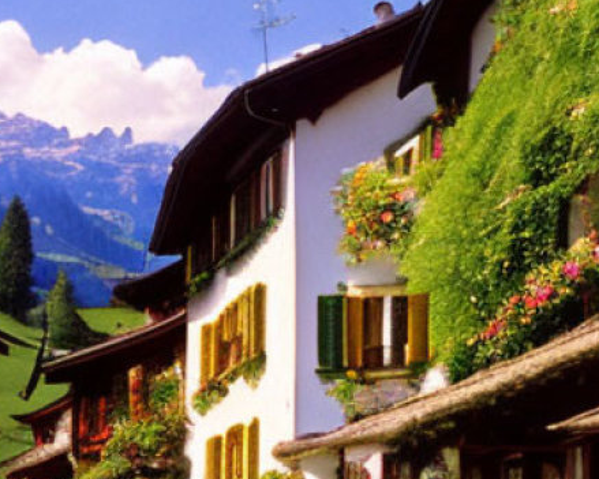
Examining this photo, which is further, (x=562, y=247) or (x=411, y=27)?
(x=411, y=27)

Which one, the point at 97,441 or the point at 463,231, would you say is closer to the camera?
the point at 463,231

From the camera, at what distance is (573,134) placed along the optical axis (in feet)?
46.4

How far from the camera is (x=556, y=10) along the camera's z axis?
528 inches

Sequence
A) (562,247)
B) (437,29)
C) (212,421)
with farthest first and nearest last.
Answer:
(212,421) > (437,29) > (562,247)

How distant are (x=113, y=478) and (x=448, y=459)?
14257 millimetres

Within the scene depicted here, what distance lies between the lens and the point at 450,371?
17.1 m

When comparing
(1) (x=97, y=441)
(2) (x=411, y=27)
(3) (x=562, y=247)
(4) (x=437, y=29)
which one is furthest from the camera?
(1) (x=97, y=441)

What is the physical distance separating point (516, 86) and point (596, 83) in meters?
3.49

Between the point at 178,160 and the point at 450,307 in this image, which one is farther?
the point at 178,160

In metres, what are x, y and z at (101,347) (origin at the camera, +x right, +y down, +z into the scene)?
(-4.81, 2.62, 34.21)

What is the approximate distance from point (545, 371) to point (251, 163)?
513 inches

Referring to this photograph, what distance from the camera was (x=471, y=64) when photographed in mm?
19160

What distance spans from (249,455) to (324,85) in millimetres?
6358

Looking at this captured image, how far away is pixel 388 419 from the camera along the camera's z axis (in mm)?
16203

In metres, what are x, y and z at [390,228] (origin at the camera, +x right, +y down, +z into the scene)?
(1.34, -0.16, 21.05)

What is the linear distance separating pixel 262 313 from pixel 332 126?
11.2ft

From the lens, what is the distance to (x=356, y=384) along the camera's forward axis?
70.5 feet

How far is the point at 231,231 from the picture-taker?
1068 inches

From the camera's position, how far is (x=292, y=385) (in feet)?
72.3

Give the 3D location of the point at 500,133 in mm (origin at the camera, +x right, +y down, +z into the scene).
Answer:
(2225, -1179, 15989)

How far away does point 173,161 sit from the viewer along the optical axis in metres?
27.0

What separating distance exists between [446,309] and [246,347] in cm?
850
